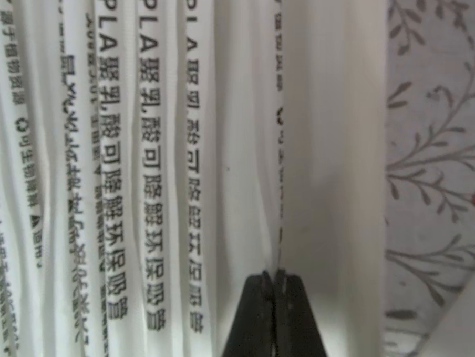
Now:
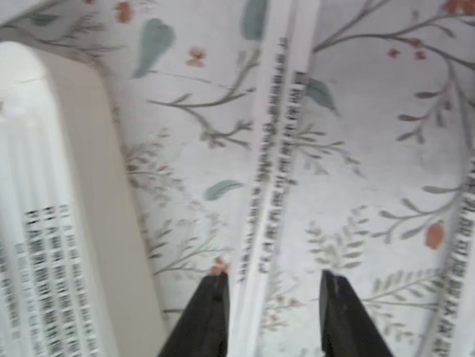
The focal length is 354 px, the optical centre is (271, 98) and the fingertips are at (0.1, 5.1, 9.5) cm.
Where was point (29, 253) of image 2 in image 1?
[88, 78]
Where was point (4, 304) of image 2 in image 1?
[18, 162]
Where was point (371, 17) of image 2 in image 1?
out of view
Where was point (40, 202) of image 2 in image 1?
out of view
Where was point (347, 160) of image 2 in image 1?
out of view
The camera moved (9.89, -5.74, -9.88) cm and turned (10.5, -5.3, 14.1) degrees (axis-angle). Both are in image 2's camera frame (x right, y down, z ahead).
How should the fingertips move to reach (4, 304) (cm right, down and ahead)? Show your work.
Same point in image 1: (18, 162)
Lens distortion: small
Without the rotation = (18, 162) rotated by (-10.5, 5.3, -14.1) degrees = (80, 283)
Parallax in x = 80 - 4 = 76 px
Pixels from centre = 80 - 271 = -191 px
Depth = (focal length · move right - pixels from centre · move ahead) / parallax = (354 · 9.89 - (-191) · (-9.88)) / 76 = (3501.06 - 1887.08) / 76 = 1613.98 / 76 = 21.2 cm
Right of the camera ≈ -16.0 cm
Down from the camera ≈ 11.5 cm
Offset = (right, down, depth) - fingertips = (-16.0, 11.5, 21.2) - (0.1, 5.1, 9.5) = (-16.1, 6.4, 11.7) cm
Would the fingertips close on that exact spot? no
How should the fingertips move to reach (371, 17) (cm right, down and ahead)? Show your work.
Same point in image 1: out of view, so can't triangulate
Depth ≈ 15.6 cm
Right of the camera ≈ 4.4 cm
Down from the camera ≈ -3.3 cm
Offset = (right, down, depth) - fingertips = (4.4, -3.3, 15.6) - (0.1, 5.1, 9.5) = (4.3, -8.4, 6.1) cm
Would the fingertips close on that exact spot? no
